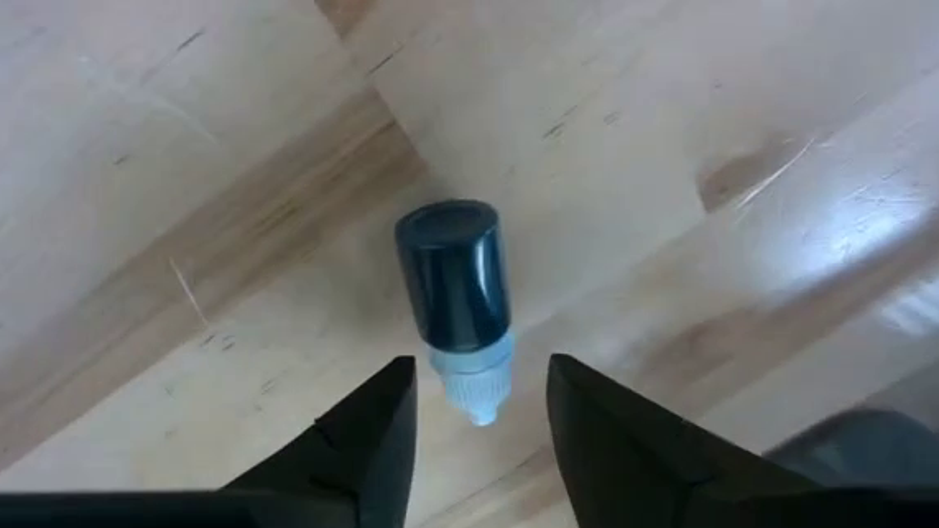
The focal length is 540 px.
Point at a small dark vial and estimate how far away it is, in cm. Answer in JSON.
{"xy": [453, 300], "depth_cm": 9.3}
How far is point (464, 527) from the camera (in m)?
0.15
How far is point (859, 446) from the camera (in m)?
0.15
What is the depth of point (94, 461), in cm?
11.5
